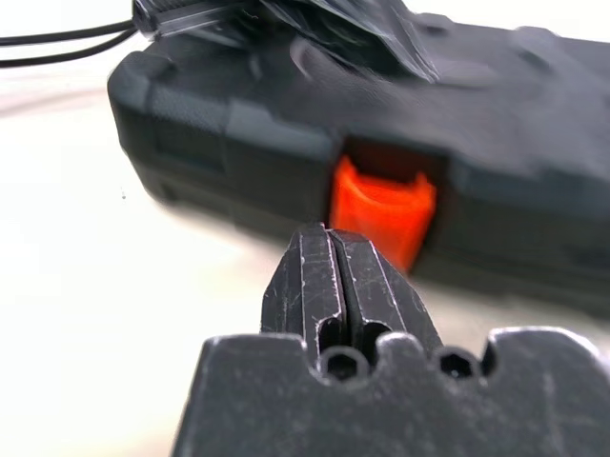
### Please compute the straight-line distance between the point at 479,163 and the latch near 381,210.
3.1 cm

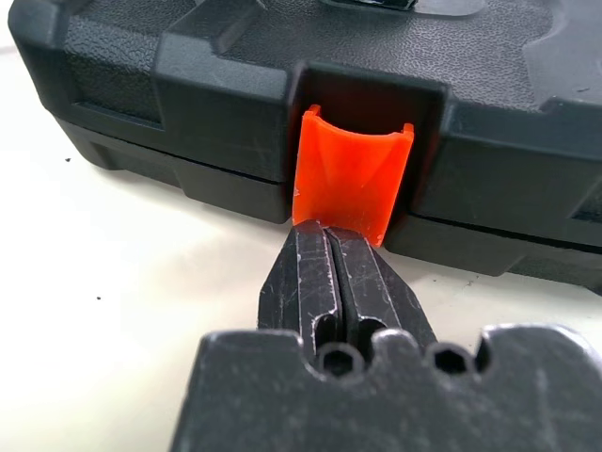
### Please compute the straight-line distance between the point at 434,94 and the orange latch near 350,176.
2.6 cm

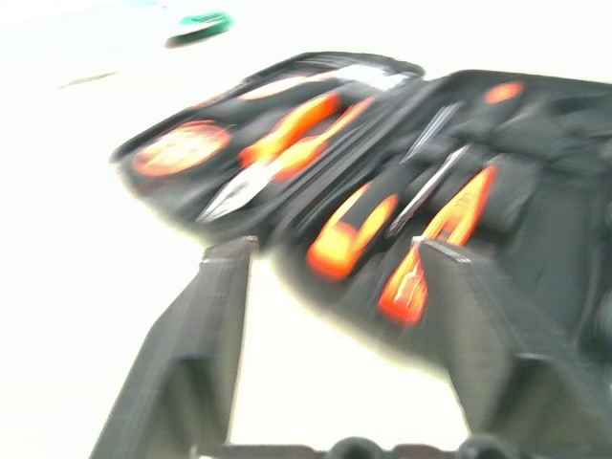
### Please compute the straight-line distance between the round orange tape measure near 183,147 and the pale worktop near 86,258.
8.4 cm

